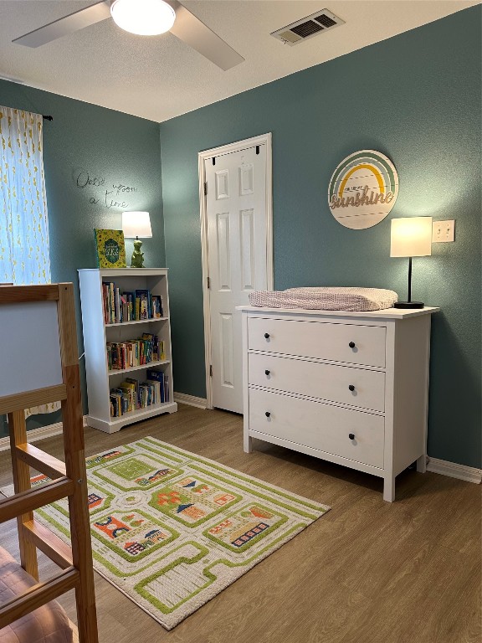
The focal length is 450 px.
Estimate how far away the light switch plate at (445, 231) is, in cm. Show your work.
Endpoints: (443, 220), (443, 243)
Real span ~ 13.0 cm
Span in pixels = 243 - 220 = 23 px
Depth = focal length * real span / span in pixels = 450 * 13.0 / 23 = 254.3 cm
